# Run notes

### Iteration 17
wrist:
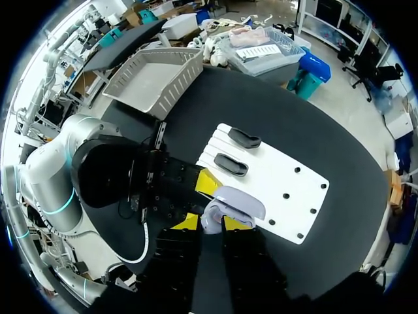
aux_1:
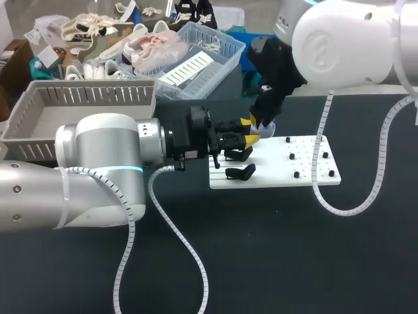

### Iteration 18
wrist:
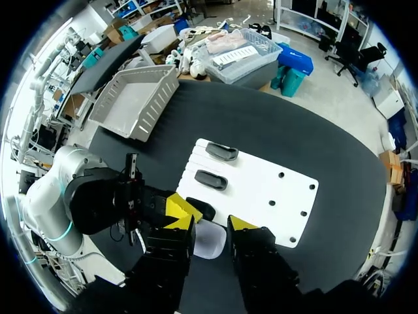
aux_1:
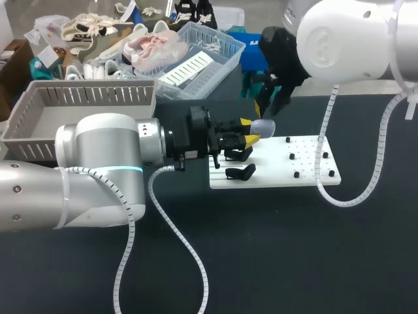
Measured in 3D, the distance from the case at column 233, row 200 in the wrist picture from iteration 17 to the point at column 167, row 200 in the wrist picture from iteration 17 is 8 cm.
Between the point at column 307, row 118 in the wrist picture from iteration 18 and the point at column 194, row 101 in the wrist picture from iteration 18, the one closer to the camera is the point at column 307, row 118 in the wrist picture from iteration 18.
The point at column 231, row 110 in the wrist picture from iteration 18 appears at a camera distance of 32 cm.
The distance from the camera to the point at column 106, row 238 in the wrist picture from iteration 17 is 32 cm.
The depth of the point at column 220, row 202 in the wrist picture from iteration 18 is 27 cm.
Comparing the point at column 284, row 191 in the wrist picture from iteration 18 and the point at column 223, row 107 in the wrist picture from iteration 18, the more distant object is the point at column 223, row 107 in the wrist picture from iteration 18.
